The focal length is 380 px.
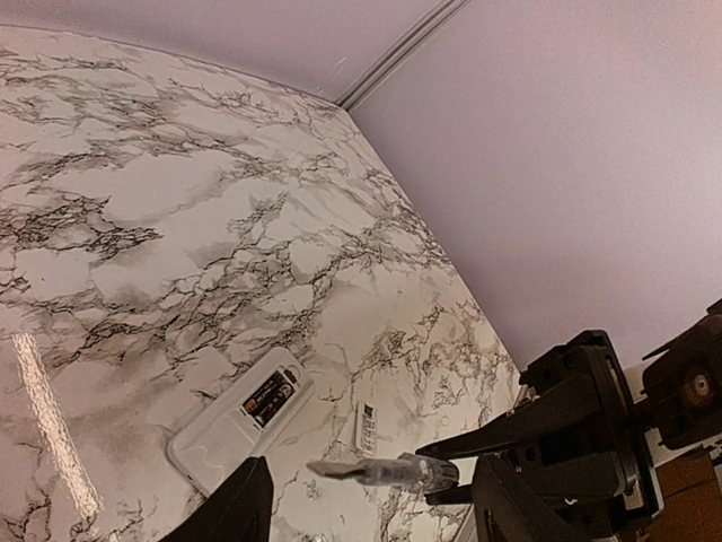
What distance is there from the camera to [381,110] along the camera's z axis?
2.667 feet

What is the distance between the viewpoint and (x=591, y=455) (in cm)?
12.5

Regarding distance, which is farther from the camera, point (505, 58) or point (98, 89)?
point (505, 58)

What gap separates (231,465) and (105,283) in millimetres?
151

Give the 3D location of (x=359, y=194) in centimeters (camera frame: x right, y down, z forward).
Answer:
(-1.4, -13.4, 60.1)

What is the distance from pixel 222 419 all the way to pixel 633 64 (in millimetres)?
843

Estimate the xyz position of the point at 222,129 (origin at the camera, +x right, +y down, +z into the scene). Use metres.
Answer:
(-0.181, -0.186, 0.428)

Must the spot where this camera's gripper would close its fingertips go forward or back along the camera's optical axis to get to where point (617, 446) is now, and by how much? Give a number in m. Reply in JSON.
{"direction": "forward", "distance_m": 0.033}

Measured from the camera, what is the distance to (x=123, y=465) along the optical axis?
6.78 inches

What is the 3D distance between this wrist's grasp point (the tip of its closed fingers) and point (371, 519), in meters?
0.234

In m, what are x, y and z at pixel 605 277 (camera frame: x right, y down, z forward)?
(0.452, -0.003, 0.631)

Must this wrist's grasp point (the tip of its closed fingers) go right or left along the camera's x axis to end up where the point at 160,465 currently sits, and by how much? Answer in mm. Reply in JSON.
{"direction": "left", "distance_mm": 127}

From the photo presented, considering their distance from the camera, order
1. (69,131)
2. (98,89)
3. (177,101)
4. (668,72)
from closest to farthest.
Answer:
1. (69,131)
2. (98,89)
3. (177,101)
4. (668,72)

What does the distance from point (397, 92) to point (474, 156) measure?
0.773 feet

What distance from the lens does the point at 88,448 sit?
0.531 feet

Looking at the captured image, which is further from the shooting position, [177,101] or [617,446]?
[177,101]

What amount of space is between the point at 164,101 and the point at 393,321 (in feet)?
1.275

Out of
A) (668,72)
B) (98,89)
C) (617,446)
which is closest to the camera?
(617,446)

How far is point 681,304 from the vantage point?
0.555m

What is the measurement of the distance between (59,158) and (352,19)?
23.21 inches

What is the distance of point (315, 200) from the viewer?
49.2 cm

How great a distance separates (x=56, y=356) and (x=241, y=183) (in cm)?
27.6

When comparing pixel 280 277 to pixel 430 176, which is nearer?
pixel 280 277

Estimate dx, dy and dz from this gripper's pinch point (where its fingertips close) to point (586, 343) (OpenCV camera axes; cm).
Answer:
(10.6, -2.1, 7.1)

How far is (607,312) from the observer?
0.635 metres

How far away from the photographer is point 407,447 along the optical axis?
14.09 inches

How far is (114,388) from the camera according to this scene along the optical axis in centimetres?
19.4
